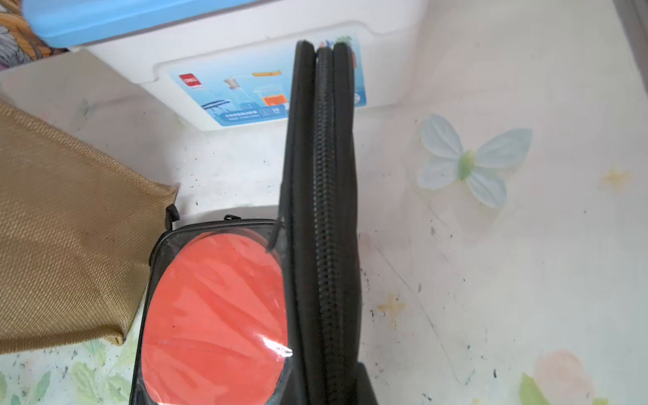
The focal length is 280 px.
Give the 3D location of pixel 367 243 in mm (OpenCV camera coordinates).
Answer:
(45, 40, 287)

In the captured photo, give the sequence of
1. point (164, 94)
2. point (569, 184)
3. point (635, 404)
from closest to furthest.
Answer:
point (635, 404) < point (569, 184) < point (164, 94)

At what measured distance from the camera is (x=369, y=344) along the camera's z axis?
0.845 feet

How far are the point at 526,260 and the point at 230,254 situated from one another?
278 mm

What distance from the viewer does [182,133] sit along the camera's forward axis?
38.4cm

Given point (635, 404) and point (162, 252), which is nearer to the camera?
point (635, 404)

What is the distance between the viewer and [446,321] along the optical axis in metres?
0.25

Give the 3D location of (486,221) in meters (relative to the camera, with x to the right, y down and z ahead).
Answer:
(0.155, 0.018, 0.268)

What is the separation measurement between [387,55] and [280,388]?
290 mm

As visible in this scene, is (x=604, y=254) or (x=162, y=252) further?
(x=162, y=252)

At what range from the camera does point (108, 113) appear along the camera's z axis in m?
0.43

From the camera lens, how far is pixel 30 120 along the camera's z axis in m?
0.22

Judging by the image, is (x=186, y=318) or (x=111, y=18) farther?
(x=186, y=318)

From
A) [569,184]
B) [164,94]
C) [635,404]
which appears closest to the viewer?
[635,404]

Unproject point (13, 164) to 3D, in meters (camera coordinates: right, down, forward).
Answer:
(-0.233, -0.026, 0.212)

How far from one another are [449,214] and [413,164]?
0.06m

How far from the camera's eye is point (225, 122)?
345 mm

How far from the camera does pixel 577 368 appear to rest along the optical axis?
219 millimetres

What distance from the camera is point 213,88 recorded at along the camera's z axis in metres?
0.29

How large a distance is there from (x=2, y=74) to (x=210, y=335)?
0.67 metres

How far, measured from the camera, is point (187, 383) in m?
0.25

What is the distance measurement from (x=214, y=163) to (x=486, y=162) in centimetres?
30.9

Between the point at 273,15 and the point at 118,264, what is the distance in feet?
0.86
